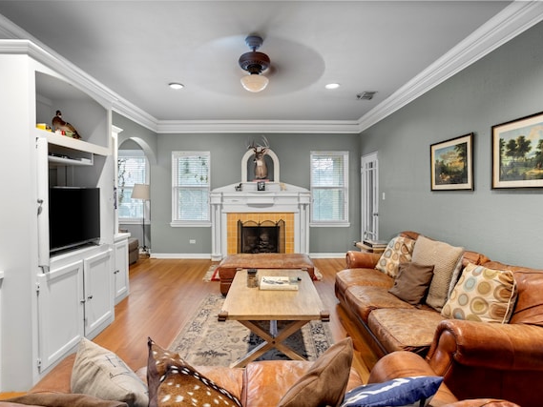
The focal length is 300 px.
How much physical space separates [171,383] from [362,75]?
12.1ft

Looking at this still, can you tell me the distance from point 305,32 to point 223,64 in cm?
103

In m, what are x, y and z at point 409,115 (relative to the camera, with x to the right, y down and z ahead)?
(1.84, -1.17, 4.05)

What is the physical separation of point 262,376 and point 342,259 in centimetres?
488

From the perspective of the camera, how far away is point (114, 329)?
10.0ft

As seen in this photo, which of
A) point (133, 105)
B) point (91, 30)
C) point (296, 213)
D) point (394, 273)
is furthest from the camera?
point (296, 213)

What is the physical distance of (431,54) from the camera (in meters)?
3.04

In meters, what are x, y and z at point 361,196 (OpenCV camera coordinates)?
(1.82, -0.14, 6.18)

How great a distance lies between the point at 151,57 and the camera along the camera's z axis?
309 cm

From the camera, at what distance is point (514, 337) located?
1.62 metres

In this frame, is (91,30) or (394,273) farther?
(394,273)

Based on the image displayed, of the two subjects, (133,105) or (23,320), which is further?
(133,105)

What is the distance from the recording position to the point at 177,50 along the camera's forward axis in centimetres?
291

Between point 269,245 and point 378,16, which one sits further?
point 269,245

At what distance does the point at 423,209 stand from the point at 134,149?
628 cm

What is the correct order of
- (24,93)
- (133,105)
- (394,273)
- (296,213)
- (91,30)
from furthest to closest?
(296,213)
(133,105)
(394,273)
(91,30)
(24,93)

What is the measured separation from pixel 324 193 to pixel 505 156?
12.9ft

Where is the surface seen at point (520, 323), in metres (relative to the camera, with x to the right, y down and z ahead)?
(1.48, 0.71, 1.81)

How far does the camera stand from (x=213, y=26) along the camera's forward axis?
2.50 metres

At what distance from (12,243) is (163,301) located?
2005 millimetres

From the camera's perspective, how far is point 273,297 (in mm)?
2508

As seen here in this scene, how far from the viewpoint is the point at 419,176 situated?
3835 millimetres

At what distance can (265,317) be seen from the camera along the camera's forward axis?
2.16 meters
